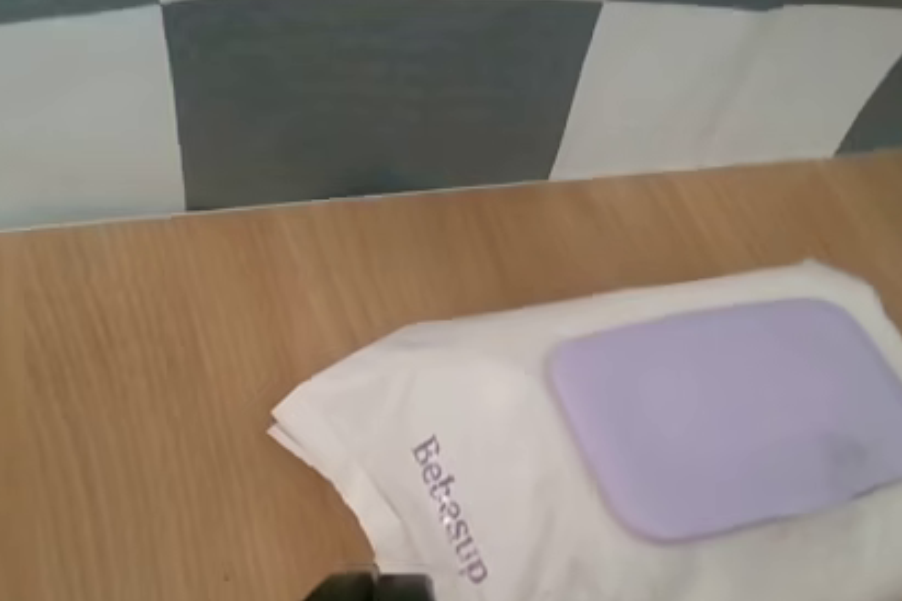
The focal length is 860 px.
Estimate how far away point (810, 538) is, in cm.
25.2
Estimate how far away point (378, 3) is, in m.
0.289
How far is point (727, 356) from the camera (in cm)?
26.2
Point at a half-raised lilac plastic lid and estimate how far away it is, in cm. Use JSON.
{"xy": [731, 417], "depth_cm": 25.1}
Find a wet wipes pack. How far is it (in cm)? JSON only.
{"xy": [650, 490], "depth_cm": 23.5}
